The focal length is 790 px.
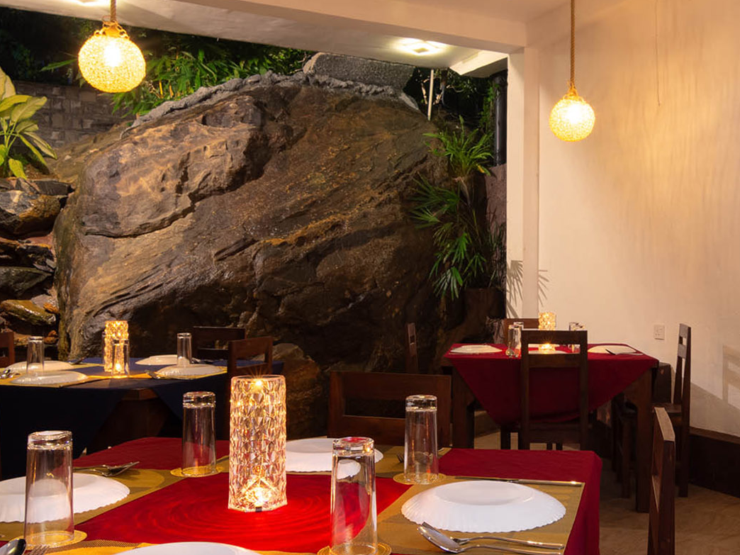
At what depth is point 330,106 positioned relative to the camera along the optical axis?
7328mm

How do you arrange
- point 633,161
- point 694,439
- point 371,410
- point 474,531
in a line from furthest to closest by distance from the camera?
point 371,410 > point 633,161 > point 694,439 > point 474,531

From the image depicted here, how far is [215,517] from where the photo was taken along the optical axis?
1.52 metres

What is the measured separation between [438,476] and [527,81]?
5.31 meters

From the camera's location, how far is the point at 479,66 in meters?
7.79

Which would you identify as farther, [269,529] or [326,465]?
[326,465]

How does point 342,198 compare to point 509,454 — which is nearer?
point 509,454

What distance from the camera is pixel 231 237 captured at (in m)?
6.45

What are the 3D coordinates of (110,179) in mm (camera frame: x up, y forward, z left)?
(790, 6825, 2045)

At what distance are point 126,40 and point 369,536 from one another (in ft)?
12.5

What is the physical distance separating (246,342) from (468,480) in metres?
2.06

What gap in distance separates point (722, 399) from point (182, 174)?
4526 mm

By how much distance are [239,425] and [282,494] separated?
0.16 metres

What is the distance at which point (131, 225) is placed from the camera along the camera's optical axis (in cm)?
660

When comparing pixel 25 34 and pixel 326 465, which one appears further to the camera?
pixel 25 34

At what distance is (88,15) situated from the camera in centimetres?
730

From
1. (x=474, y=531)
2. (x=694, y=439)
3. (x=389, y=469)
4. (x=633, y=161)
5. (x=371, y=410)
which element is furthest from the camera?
(x=371, y=410)

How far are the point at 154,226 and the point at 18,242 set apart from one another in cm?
198

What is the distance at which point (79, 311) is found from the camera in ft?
20.6

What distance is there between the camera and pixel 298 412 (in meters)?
6.10

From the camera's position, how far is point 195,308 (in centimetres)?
622

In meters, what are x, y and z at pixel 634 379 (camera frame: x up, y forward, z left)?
(-0.55, 4.06, -1.41)

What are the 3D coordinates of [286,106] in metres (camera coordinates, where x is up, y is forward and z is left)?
(1.51, 7.21, 0.71)
